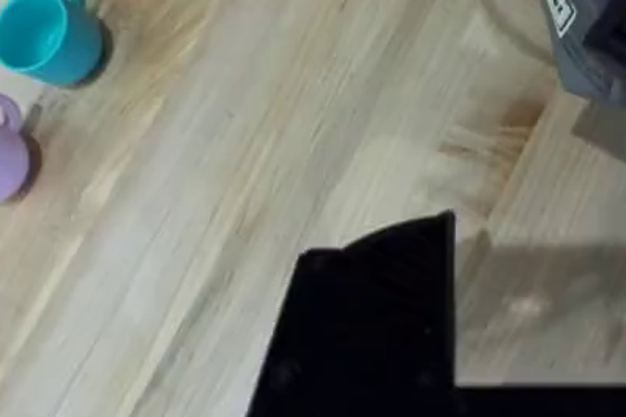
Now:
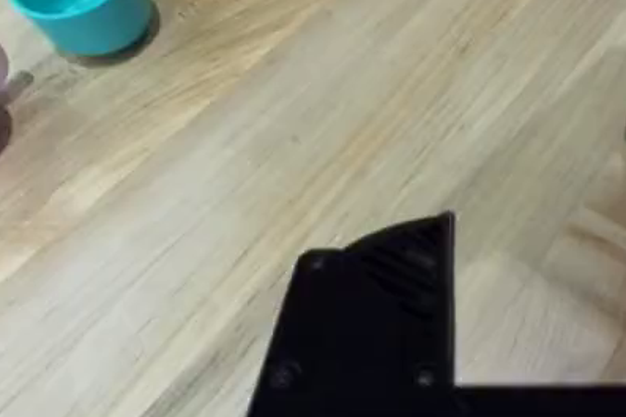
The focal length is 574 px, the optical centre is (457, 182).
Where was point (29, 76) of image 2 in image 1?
[38, 107]
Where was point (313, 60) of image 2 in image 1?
[230, 43]
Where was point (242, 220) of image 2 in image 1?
[207, 186]
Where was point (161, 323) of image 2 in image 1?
[174, 268]
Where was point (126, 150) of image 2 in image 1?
[119, 150]
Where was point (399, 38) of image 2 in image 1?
[292, 6]
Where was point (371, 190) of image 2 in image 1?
[291, 144]
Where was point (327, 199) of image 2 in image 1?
[262, 159]
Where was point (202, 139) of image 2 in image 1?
[166, 130]
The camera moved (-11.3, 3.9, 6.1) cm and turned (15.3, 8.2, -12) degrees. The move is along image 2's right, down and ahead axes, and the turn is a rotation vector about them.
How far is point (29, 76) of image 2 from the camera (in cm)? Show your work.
Same point in image 1: (38, 107)
Lens distortion: small
With the camera's turn undone = (38, 107) rotated by (-15.3, -8.2, 12) degrees = (-80, 157)
Shift in x = -80 − 29 = -109 px
Pixels from centre = -80 − 457 = -537 px
Depth = (focal length × move right − pixels from centre × move ahead) ÷ shift = (574 × (-11.3) − (-537) × 6.1) ÷ (-109) = (-6486.2 − (-3275.7)) ÷ (-109) = -3210.5 ÷ (-109) = 29.5 cm
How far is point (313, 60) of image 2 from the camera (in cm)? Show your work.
Same point in image 1: (230, 43)
Lens distortion: small
With the camera's turn undone = (230, 43) rotated by (-15.3, -8.2, 12) degrees = (160, 141)
Shift in x = 160 − 313 = -153 px
Pixels from centre = 160 − 457 = -297 px
Depth = (focal length × move right − pixels from centre × move ahead) ÷ shift = (574 × (-11.3) − (-297) × 6.1) ÷ (-153) = (-6486.2 − (-1811.7)) ÷ (-153) = -4674.5 ÷ (-153) = 30.6 cm
